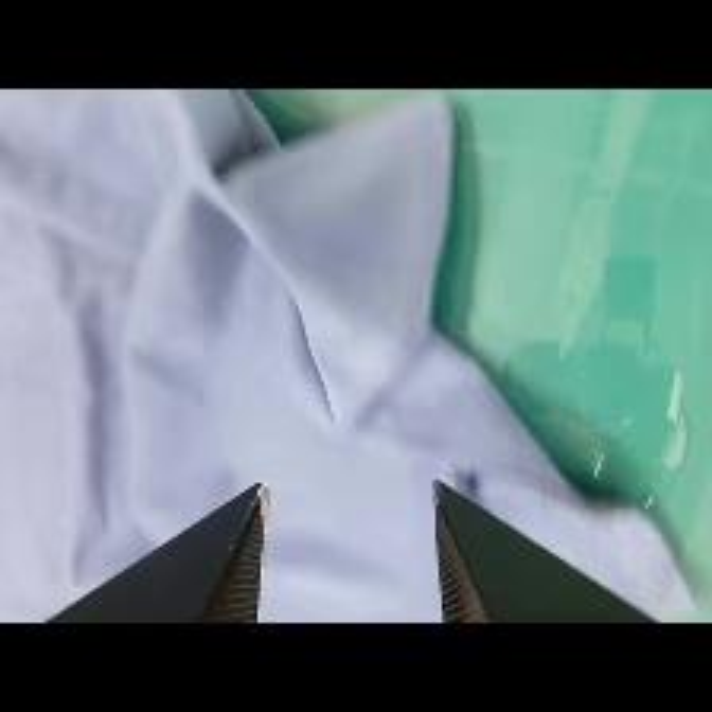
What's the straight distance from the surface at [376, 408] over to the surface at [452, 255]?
About 81 millimetres.
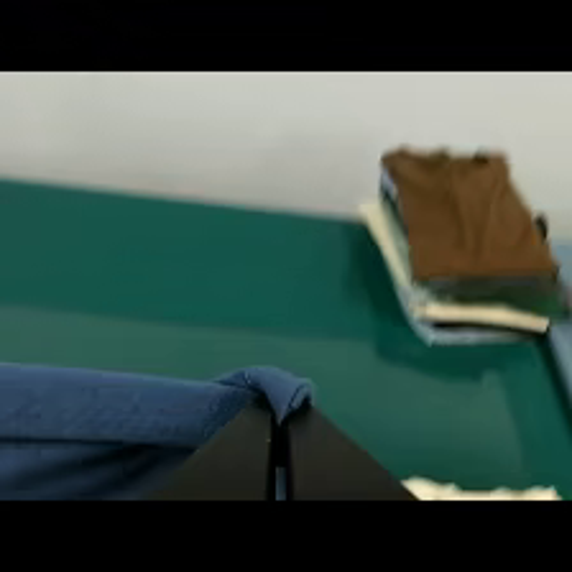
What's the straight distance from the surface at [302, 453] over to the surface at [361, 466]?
About 14 millimetres.
